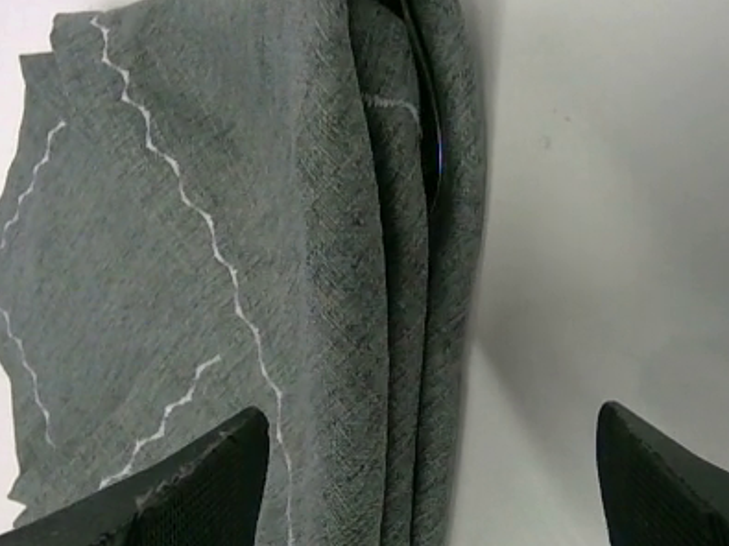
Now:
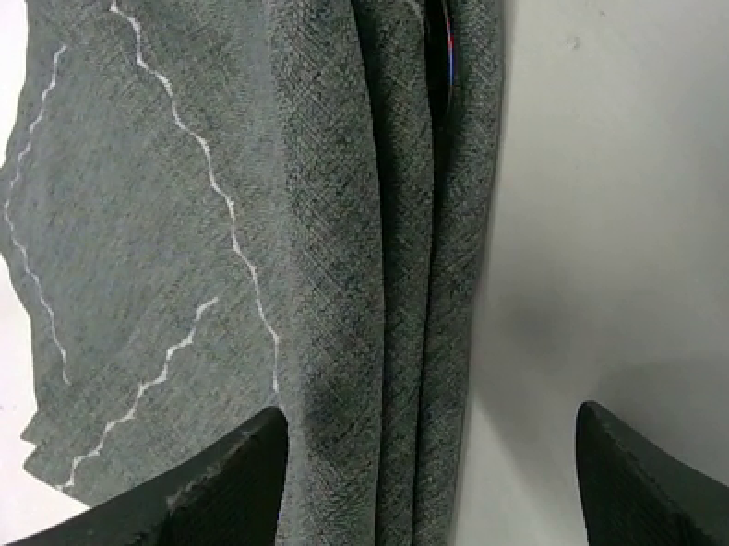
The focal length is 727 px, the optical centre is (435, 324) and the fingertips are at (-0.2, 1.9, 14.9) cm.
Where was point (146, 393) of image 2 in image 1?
[143, 449]
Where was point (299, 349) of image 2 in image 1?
[316, 400]
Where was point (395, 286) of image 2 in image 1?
[396, 344]
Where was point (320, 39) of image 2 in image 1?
[340, 141]
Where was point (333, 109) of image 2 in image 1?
[349, 197]
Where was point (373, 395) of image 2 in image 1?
[380, 440]
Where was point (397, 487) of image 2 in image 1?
[398, 523]
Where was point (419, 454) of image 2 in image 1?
[416, 493]
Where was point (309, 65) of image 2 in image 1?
[330, 161]
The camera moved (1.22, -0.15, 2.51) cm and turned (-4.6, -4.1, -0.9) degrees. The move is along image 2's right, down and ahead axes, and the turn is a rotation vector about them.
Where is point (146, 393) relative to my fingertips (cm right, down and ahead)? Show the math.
Same point in image 1: (143, 449)
Lens distortion: small
Corrected for the turn = (143, 449) rotated by (4.6, 4.1, 0.9) degrees = (203, 383)
Parallax in x = 203 - 146 = 57 px
Pixels from centre = 203 - 435 = -232 px
Depth = (focal length * move right - pixels from centre * move ahead) / parallax = (727 * 1.22 - (-232) * 2.51) / 57 = (886.94 - (-582.32)) / 57 = 1469.26 / 57 = 25.8 cm
Right of the camera = (x - centre x) * depth / focal length = (146 - 435) * 25.8 / 727 = -10.3 cm
Down from the camera = (y - centre y) * depth / focal length = (393 - 324) * 25.8 / 727 = 2.4 cm
From the fingertips = (right, down, depth) - fingertips = (-10.3, 2.4, 25.8) - (-0.2, 1.9, 14.9) = (-10.1, 0.5, 10.9) cm
Would the fingertips close on that exact spot? no
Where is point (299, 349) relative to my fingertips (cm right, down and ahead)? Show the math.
Same point in image 1: (316, 400)
Lens distortion: small
Corrected for the turn = (316, 400) rotated by (4.6, 4.1, 0.9) degrees = (369, 339)
Parallax in x = 369 - 299 = 70 px
Pixels from centre = 369 - 435 = -66 px
Depth = (focal length * move right - pixels from centre * move ahead) / parallax = (727 * 1.22 - (-66) * 2.51) / 70 = (886.94 - (-165.66)) / 70 = 1052.6 / 70 = 15.0 cm
Right of the camera = (x - centre x) * depth / focal length = (299 - 435) * 15.0 / 727 = -2.8 cm
Down from the camera = (y - centre y) * depth / focal length = (349 - 324) * 15.0 / 727 = 0.5 cm
From the fingertips = (right, down, depth) - fingertips = (-2.8, 0.5, 15.0) - (-0.2, 1.9, 14.9) = (-2.6, -1.4, 0.1) cm
Would the fingertips close on that exact spot? maybe
